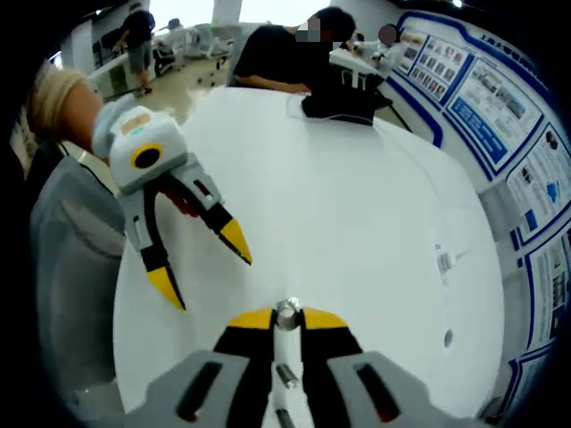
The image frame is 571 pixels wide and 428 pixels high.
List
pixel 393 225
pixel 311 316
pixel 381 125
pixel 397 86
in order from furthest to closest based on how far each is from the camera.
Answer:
pixel 397 86, pixel 381 125, pixel 393 225, pixel 311 316

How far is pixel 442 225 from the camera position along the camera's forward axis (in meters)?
0.36

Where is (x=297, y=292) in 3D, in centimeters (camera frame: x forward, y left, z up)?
(23.0, -1.1, -9.4)

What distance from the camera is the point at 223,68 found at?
2.18 metres

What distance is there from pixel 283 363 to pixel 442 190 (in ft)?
2.02

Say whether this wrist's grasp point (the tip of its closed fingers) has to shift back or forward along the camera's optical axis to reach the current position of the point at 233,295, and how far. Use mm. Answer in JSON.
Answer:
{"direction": "forward", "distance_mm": 87}

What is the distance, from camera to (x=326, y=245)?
0.27m

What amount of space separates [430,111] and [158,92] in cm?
384.9

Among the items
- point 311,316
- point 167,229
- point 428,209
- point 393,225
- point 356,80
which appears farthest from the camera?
point 356,80

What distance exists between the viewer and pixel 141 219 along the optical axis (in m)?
0.14

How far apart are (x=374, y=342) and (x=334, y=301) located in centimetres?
9.6

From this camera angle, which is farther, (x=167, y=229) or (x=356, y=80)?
(x=356, y=80)

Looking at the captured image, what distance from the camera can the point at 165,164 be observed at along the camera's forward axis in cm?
13.7

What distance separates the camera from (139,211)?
0.14 meters

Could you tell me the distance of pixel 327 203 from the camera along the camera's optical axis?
0.31 meters

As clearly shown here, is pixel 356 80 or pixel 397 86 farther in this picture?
pixel 397 86

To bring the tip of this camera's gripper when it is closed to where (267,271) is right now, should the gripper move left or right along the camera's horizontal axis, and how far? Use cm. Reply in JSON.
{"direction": "left", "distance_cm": 3.2}

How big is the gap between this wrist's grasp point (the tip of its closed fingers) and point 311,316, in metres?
0.04

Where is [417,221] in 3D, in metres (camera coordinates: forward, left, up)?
(0.339, -0.278, -0.003)

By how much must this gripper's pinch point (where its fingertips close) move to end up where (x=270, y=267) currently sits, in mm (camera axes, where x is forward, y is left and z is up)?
(115, 27, 0)

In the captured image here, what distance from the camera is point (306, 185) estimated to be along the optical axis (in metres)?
0.32

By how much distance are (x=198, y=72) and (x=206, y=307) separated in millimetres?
3400

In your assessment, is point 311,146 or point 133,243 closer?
point 133,243

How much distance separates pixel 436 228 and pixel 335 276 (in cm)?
30.8

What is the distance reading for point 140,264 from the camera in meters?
0.20

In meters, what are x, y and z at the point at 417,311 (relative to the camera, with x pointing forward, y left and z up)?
(0.243, -0.227, -0.161)

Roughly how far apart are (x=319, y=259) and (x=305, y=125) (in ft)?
1.06
